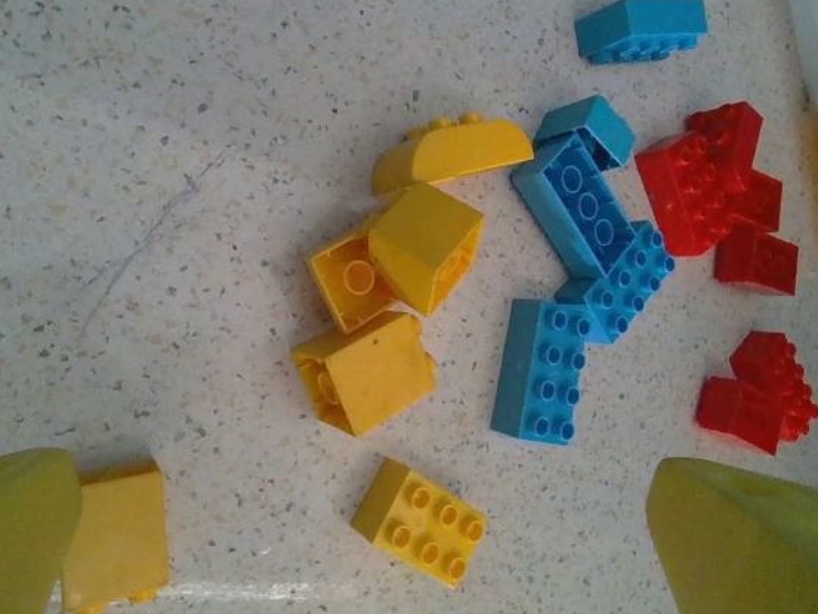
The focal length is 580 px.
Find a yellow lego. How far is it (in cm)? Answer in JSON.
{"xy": [407, 517], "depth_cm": 22.5}
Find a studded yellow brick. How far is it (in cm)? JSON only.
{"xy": [119, 558], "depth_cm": 18.0}
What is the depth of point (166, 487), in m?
0.20
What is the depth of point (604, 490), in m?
0.30
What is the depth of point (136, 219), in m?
0.20
